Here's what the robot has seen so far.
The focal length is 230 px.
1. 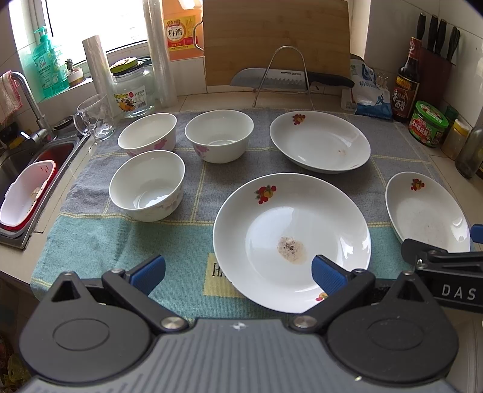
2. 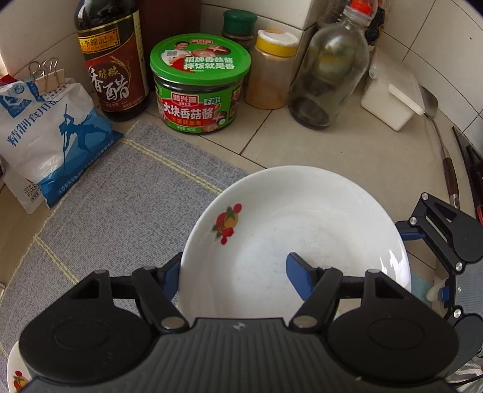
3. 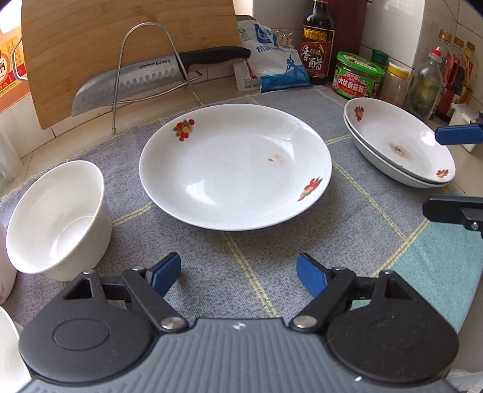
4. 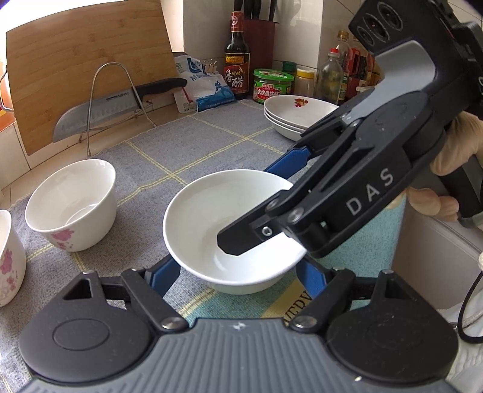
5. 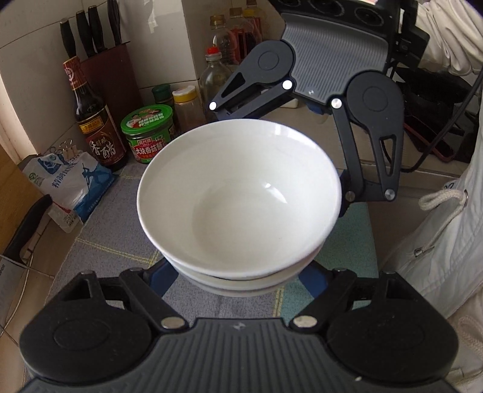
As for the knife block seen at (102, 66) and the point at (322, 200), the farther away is the knife block seen at (102, 66).
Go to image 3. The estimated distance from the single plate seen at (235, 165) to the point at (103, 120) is 27.2 cm.
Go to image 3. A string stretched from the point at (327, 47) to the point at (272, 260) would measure 42.3 cm.
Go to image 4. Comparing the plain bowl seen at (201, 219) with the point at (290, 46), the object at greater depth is the point at (290, 46).
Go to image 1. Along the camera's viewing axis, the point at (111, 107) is 49.0 cm out.
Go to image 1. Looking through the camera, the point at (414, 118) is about 41.2 cm away.
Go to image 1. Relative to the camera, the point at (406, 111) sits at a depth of 44.4 cm.
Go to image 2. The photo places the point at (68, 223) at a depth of 17.4 cm.
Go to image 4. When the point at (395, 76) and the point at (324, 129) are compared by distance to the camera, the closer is the point at (395, 76).
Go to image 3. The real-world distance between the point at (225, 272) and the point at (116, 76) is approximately 29.5 cm.
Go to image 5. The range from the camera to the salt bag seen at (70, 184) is 30.4 cm.
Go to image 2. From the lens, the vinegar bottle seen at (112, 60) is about 16.2 cm away.
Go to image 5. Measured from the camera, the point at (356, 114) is 12.6 cm away.
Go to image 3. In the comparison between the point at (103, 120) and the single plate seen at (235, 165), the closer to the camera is the single plate seen at (235, 165).
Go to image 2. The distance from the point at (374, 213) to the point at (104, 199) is 24.3 cm.
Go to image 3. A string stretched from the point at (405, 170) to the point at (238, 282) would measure 20.0 cm.
